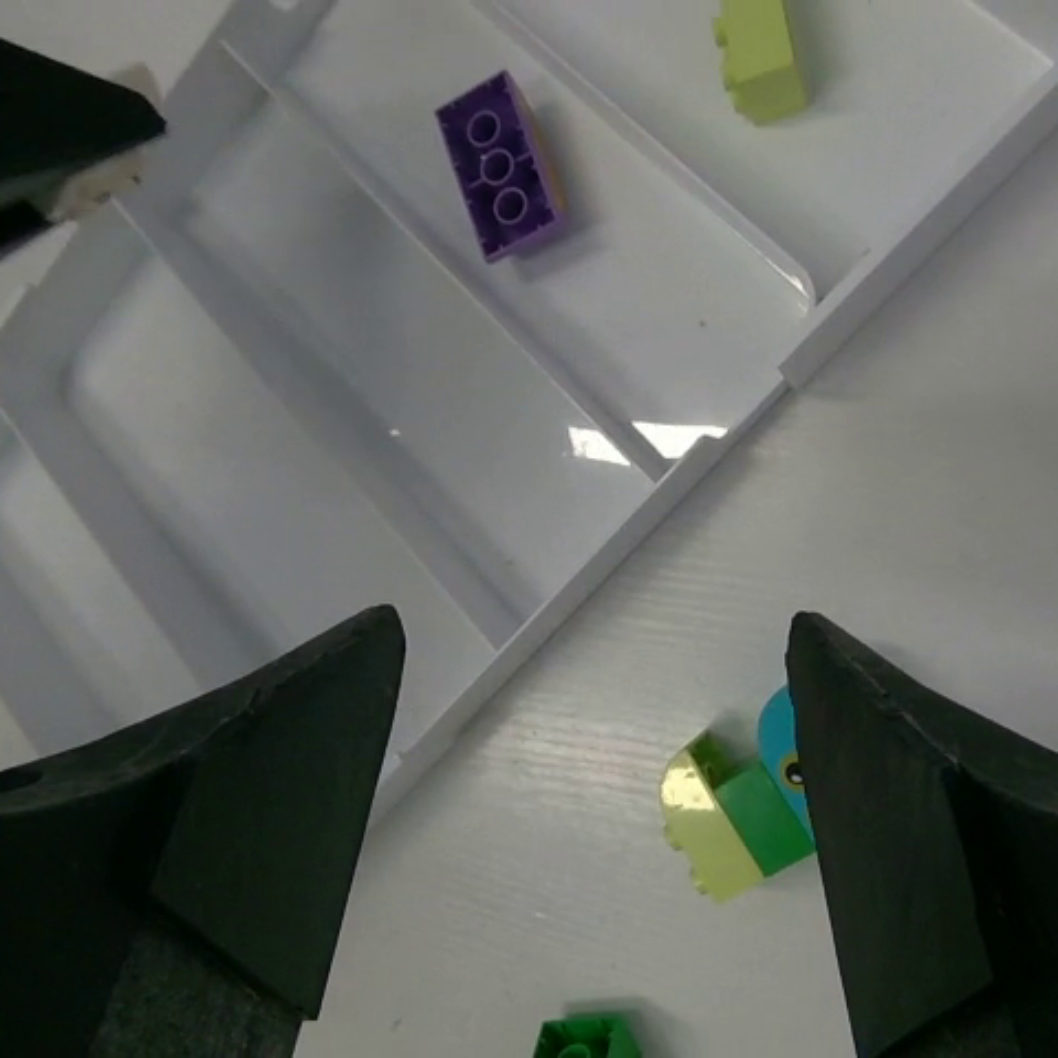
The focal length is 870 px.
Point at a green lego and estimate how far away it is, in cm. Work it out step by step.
Location: (763, 78)
Edge pixels: (721, 67), (792, 49)
Apparent span = sqrt((792 - 721)^2 + (67 - 49)^2) = 73 px
Physical span ≈ 2.3 cm
Depth = focal length * physical span / apparent span = 870 * 2.3 / 73 = 27.4 cm
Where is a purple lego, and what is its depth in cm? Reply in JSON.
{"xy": [512, 199], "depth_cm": 31.5}
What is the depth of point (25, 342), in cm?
38.3
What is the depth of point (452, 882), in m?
0.341
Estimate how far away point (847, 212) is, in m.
0.294
